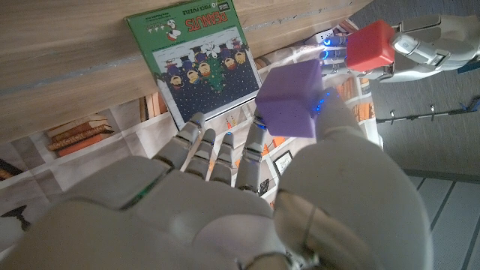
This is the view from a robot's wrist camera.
Prompt: In this frame rotated by 180 degrees, is the purple block at pixel (290, 90) to the right or left of the red block at pixel (370, 52)?
Response: Right

Prompt: After exchanging the positions of the purple block at pixel (290, 90) and the red block at pixel (370, 52), would the camera see the red block at pixel (370, 52) as the nearer of the two?
Response: Yes

Prompt: Which direction should the purple block at pixel (290, 90) be pushed, away from the camera or toward the camera, so it ends up the same distance from the lens as the red block at pixel (370, 52)?
Response: Away from the camera

Prompt: If you trim the photo inward from its right edge, which gets cut off first, the purple block at pixel (290, 90) or the red block at pixel (370, 52)?
Response: The red block

